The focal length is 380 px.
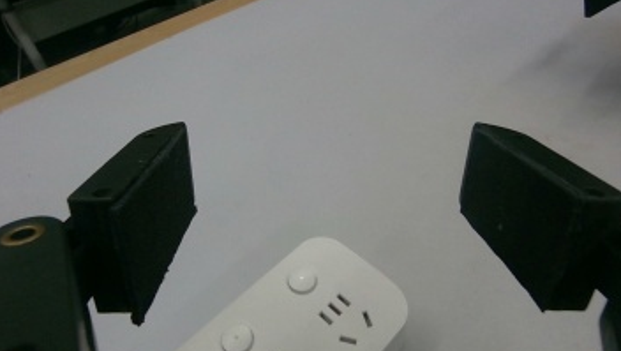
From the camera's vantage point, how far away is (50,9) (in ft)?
4.34

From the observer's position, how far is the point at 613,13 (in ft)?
1.52

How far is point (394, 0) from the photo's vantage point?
0.54 meters

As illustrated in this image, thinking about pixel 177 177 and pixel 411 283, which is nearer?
pixel 177 177

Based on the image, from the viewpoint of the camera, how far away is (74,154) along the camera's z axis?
0.33 m

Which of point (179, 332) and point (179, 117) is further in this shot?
point (179, 117)

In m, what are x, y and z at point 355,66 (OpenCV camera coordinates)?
(0.048, -0.119, 0.412)

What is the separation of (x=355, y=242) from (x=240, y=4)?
0.48 m

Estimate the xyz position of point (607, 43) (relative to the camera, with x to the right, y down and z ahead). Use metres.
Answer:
(0.321, -0.143, 0.414)

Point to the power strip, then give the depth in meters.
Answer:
[299, 318], 0.186 meters

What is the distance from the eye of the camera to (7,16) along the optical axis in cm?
123.7

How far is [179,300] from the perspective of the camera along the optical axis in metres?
0.23

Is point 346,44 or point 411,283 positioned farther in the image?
point 346,44

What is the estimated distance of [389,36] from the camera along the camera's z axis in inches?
17.99

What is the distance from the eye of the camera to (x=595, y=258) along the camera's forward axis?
0.08 metres

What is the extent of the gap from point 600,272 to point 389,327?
0.391 ft

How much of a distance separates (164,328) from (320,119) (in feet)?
0.69

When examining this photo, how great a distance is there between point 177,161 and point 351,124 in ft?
0.84
